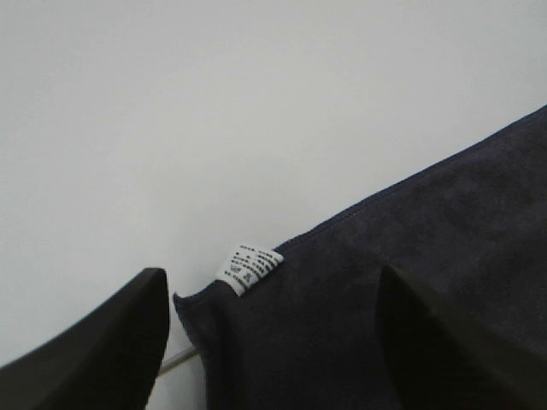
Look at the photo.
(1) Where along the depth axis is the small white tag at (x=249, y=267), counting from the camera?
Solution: 215 mm.
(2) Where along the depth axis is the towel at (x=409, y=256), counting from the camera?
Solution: 211 mm.
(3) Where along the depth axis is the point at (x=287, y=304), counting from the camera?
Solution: 201 mm.
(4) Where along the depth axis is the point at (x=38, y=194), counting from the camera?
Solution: 269 mm.
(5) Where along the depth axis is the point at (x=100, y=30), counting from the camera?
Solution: 402 mm.
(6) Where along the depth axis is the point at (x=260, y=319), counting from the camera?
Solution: 198 mm.
